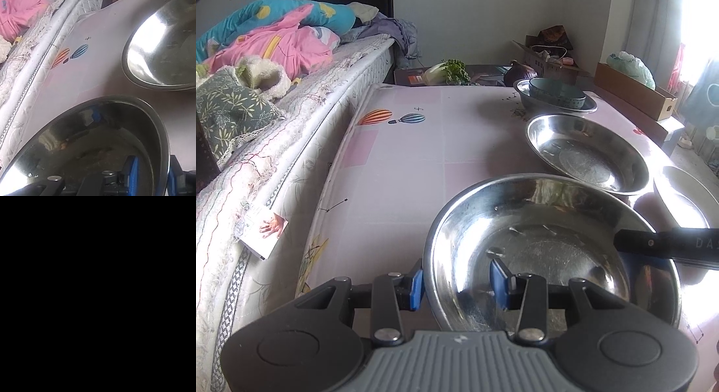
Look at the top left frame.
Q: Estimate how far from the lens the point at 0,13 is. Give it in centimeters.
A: 85.9 cm
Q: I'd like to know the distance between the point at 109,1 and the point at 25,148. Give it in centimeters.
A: 70.6 cm
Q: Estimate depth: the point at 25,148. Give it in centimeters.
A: 22.7 cm
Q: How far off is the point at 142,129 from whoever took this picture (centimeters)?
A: 16.6 cm
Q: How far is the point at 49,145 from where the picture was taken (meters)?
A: 0.226 m
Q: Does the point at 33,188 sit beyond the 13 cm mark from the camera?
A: nope
